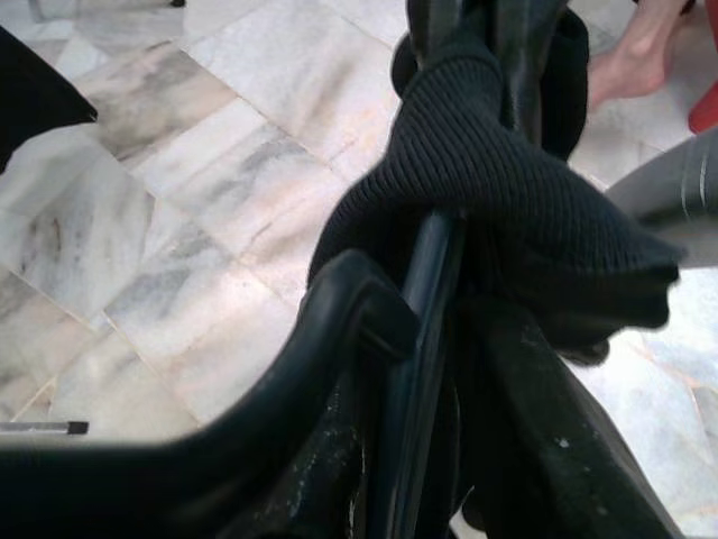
In this image, the depth of pixel (143, 332) is roughly 94 cm.
From pixel (143, 332) to pixel (30, 332) it is 27 cm.
The direct distance between pixel (664, 346) and pixel (230, 473) works out to 94 cm.
distance from pixel (282, 160) to pixel (92, 148) is roughly 49 cm
Comparing how far pixel (282, 160) and pixel (230, 473) are from the camera, the nearer is pixel (230, 473).
From the lens, pixel (304, 90) is about 108 cm away.
Pixel (30, 332) is at a depth of 98 cm.
